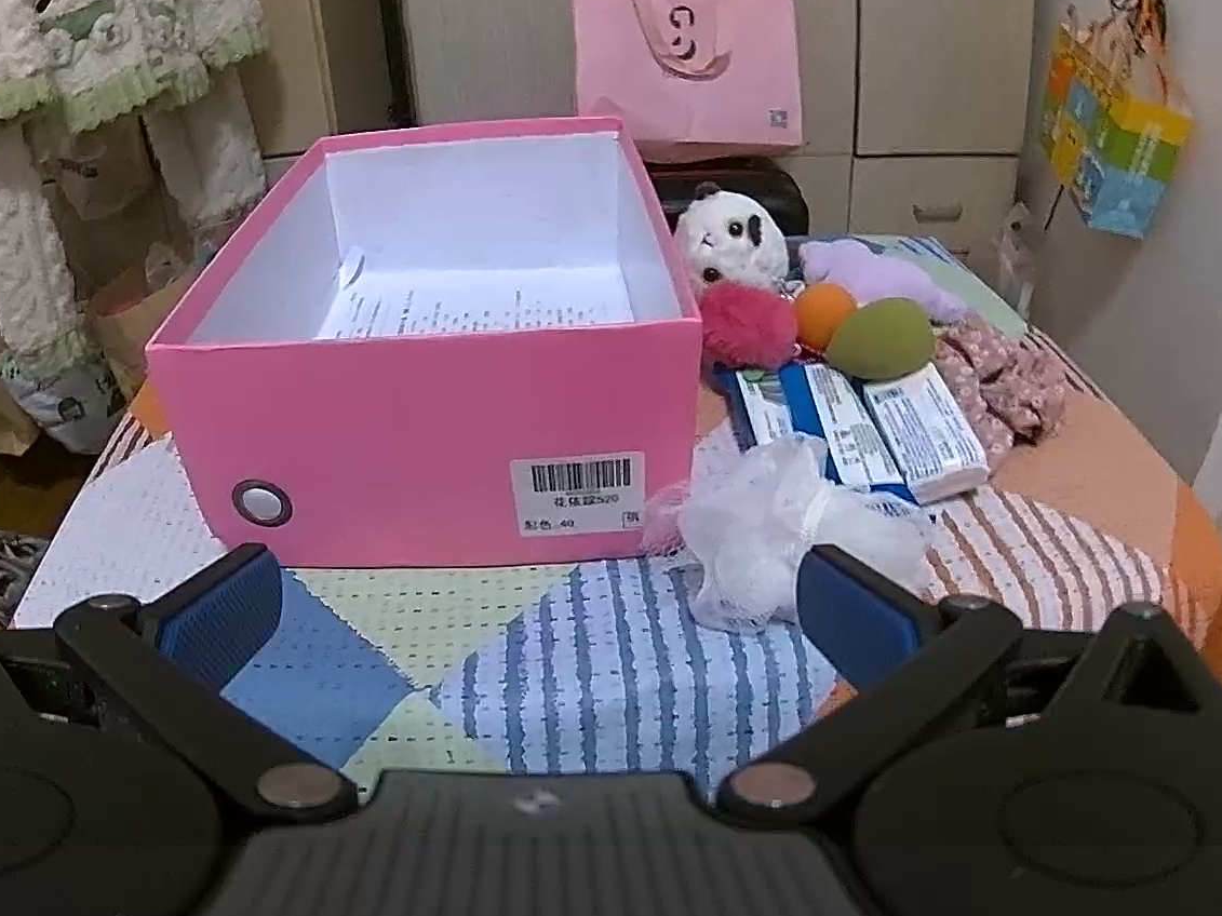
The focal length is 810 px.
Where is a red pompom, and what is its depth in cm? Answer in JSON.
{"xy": [742, 322], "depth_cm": 38.2}
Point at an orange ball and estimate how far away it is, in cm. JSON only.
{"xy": [822, 312], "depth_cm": 39.2}
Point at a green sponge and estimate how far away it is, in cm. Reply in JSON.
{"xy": [885, 339], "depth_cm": 36.5}
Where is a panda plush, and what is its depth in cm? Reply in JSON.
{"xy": [734, 232], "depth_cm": 45.8}
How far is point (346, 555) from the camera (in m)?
0.318
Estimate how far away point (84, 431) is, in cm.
120.5
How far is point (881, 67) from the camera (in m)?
1.121
